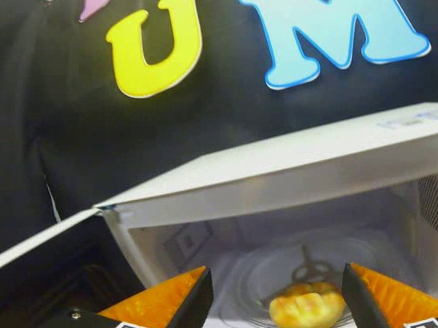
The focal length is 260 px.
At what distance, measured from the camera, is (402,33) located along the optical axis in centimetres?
35.2

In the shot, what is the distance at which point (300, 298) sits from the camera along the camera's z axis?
7.86 inches

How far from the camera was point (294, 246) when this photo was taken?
37.5cm

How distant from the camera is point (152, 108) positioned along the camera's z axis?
2.006 ft

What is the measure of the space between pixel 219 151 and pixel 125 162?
0.272 m

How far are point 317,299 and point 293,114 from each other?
39.5 centimetres

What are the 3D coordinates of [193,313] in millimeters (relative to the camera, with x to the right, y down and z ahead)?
(-17, 81, 106)

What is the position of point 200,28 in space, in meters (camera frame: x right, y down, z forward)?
(-0.060, -0.357, 0.532)

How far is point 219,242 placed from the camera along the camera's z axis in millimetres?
418

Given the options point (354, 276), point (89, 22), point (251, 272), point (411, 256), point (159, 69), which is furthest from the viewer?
point (89, 22)

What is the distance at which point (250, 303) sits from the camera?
10.94 inches

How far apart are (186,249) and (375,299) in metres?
0.280

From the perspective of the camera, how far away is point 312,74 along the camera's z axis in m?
0.456

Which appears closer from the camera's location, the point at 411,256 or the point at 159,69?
the point at 411,256

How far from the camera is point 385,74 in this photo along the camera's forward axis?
39.2 cm

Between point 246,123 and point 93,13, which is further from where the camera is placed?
point 93,13

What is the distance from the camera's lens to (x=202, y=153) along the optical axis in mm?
583

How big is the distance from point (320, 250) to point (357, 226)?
0.261 feet

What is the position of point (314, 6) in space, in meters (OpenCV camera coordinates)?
(0.169, -0.373, 0.418)

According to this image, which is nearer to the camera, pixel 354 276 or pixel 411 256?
pixel 354 276

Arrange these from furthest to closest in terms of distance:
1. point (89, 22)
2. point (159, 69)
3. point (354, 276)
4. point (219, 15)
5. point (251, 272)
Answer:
point (89, 22) > point (159, 69) > point (219, 15) > point (251, 272) > point (354, 276)

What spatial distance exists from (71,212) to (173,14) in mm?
755

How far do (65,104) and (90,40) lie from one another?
24.4cm
